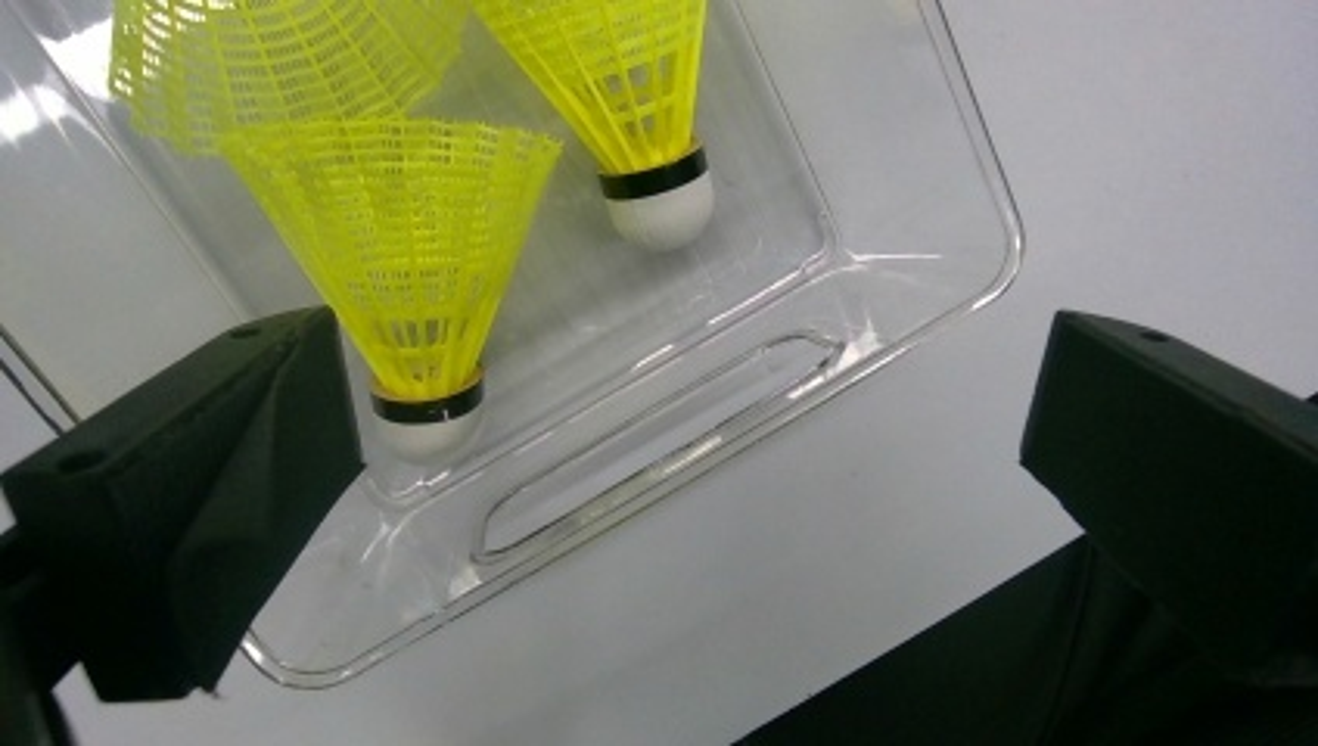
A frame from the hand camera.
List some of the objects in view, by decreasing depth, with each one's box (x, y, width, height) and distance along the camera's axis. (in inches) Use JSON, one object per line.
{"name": "clear plastic tray", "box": [87, 0, 936, 687], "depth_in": 7.7}
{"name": "yellow shuttlecock", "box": [472, 0, 240, 249], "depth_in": 5.6}
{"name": "yellow shuttlecock", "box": [221, 121, 342, 342], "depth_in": 5.4}

